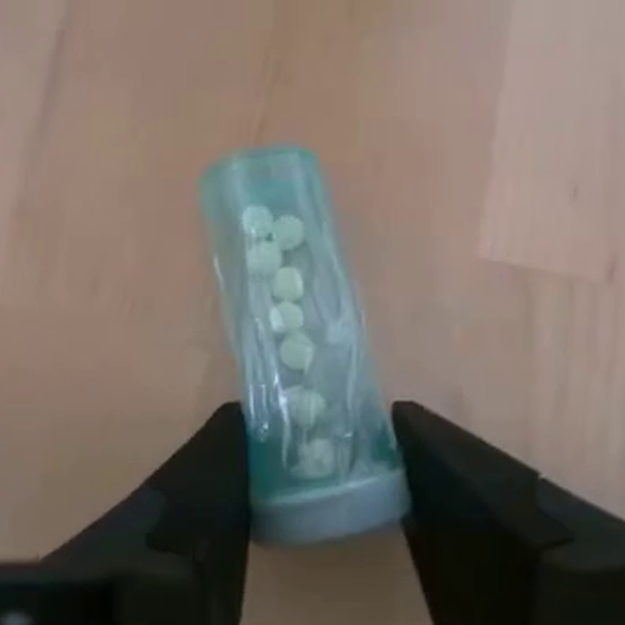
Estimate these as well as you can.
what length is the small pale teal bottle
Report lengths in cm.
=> 6.5 cm.
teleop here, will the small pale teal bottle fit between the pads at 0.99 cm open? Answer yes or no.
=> No.
